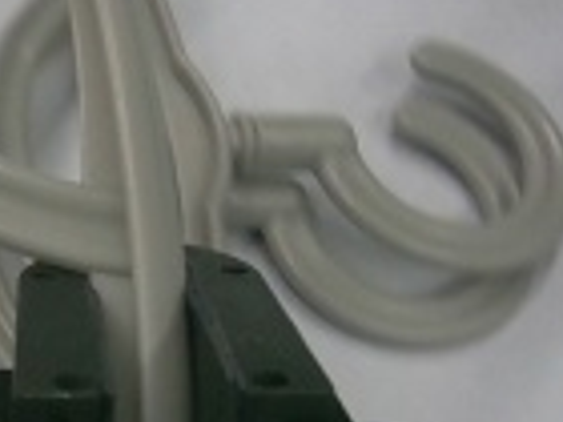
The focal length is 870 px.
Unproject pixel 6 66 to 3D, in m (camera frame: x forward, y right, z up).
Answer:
(0.204, -0.066, 0.035)

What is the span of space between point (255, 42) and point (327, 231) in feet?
0.19

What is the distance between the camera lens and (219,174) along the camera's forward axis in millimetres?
195

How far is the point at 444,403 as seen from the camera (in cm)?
19.5

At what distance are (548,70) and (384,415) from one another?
0.11 metres

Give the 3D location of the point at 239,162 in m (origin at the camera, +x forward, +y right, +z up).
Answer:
(0.197, -0.010, 0.011)

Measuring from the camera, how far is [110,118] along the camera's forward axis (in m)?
0.11

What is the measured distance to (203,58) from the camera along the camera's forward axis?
0.23 m

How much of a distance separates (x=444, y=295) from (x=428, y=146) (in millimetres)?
39

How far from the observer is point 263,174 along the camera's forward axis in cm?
20.0

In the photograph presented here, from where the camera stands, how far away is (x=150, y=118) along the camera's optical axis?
0.11 meters

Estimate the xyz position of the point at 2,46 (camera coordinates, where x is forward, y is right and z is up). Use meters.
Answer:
(0.209, -0.069, 0.041)

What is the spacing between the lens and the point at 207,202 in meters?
0.19

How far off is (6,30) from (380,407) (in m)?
0.13

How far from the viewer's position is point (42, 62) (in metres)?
0.21

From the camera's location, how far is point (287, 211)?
0.20 m
